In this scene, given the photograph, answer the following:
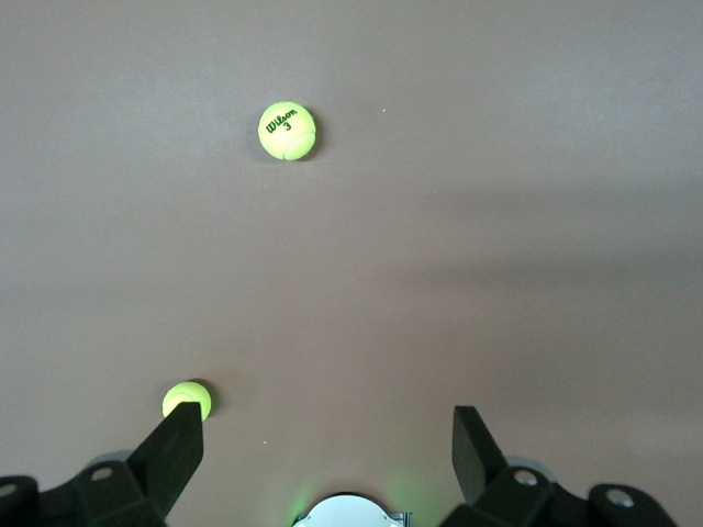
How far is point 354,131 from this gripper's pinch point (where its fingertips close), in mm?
454

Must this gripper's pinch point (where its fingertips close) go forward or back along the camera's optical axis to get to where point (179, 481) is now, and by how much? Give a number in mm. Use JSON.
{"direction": "back", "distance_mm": 34}

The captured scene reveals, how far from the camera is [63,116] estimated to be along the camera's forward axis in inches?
21.82

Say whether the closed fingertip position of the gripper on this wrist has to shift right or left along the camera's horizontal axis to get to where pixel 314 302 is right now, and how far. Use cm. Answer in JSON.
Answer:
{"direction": "left", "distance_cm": 4.7}

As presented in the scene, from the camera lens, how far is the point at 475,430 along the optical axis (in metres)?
0.129

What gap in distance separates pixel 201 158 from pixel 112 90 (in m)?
0.139

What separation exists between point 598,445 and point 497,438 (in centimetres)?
15.8

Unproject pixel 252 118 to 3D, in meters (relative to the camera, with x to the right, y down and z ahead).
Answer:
(-0.133, -0.194, 0.548)

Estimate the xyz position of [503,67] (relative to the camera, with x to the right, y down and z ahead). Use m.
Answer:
(0.185, -0.249, 0.525)

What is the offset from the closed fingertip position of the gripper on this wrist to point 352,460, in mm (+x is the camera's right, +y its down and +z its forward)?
(6, 247, 518)

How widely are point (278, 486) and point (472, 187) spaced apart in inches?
22.26

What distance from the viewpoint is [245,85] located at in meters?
0.538

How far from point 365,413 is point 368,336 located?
129 mm

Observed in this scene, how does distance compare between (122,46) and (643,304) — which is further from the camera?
(643,304)

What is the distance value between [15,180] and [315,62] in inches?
17.33

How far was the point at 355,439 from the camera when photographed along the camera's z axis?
671mm

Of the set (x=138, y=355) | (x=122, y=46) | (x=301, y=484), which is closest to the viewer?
(x=122, y=46)

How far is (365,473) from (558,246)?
0.461 m

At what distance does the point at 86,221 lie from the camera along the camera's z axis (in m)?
0.590

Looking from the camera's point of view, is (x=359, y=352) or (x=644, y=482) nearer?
(x=359, y=352)

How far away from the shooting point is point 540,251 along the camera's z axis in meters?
0.584

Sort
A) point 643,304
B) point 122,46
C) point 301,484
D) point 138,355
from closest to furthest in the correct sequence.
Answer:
1. point 122,46
2. point 643,304
3. point 138,355
4. point 301,484

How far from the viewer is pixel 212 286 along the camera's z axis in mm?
610

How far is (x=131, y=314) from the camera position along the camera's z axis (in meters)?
0.625

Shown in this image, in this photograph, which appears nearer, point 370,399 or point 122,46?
point 122,46

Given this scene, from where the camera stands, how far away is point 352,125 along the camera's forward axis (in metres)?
0.548

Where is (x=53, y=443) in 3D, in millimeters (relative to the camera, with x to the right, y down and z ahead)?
(-493, 286, 690)
